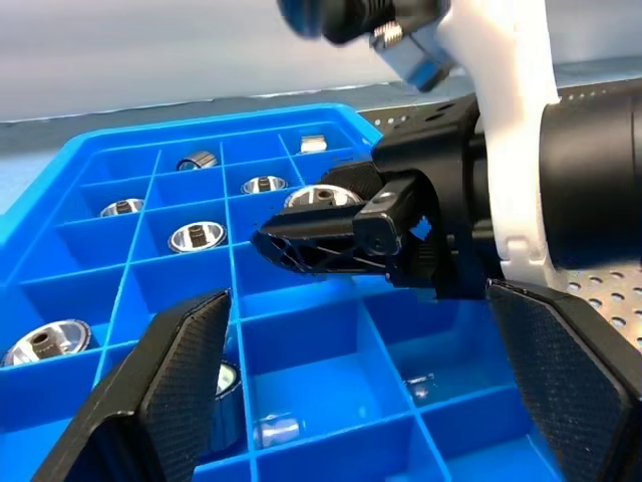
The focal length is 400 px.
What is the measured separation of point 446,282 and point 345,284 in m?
0.066

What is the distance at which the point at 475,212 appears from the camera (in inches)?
4.46

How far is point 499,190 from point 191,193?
23.0 centimetres

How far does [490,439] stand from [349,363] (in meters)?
0.062

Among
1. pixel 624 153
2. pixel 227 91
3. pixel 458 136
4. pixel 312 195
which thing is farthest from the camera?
pixel 227 91

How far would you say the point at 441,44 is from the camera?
0.103 meters

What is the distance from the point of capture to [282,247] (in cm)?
15.7

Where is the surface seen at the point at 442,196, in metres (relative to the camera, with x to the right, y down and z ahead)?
(0.036, -0.014, 0.116)

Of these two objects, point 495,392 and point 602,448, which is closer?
point 602,448

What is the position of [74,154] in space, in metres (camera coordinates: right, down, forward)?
(-0.172, -0.063, 0.274)

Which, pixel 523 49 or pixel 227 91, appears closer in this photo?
pixel 523 49

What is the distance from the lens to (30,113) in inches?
21.96

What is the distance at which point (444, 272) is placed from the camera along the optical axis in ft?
0.418

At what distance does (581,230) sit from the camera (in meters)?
0.099

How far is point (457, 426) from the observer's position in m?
0.133

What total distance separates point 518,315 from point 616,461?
0.033m

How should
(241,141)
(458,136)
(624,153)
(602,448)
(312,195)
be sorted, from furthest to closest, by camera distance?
(241,141)
(312,195)
(458,136)
(624,153)
(602,448)

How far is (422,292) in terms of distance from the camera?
13.6 centimetres

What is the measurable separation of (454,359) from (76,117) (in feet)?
1.967

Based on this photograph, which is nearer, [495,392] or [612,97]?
[612,97]

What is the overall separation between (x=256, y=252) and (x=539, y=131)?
0.456 feet

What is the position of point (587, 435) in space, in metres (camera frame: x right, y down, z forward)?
(0.045, 0.033, 0.067)

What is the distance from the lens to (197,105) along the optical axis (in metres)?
0.575
